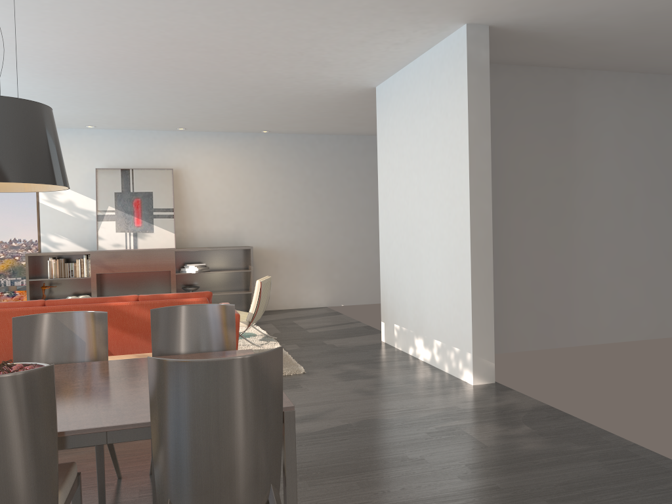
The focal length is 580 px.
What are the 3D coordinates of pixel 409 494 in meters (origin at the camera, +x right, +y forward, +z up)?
(0.38, 3.03, -1.29)

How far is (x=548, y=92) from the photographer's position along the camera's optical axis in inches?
255

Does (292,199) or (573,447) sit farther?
(292,199)

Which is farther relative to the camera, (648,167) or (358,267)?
(358,267)

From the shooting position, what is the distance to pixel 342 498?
3008 millimetres

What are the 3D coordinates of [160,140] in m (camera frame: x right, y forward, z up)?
(-2.96, 9.81, 1.79)

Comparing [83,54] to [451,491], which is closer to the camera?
[451,491]

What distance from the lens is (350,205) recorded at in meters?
10.8

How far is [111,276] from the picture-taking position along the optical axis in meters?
9.00

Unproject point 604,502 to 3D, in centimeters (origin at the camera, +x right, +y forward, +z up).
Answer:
(134, 290, -127)

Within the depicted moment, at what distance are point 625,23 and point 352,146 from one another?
6064 mm

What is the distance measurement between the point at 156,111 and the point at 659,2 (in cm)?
627

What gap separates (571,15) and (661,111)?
280 centimetres

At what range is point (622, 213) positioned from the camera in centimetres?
679

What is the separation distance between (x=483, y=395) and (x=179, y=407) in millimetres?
3394

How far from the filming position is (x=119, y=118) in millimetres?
8696

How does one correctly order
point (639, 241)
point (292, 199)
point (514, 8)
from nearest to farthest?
point (514, 8), point (639, 241), point (292, 199)

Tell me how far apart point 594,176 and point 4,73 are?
6.58m

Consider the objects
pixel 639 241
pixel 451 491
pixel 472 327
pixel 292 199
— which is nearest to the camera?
pixel 451 491

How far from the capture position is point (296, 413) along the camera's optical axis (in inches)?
174

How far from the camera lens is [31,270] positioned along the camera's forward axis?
8871 millimetres

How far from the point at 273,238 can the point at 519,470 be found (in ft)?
24.7

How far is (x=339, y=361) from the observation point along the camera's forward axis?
20.2ft
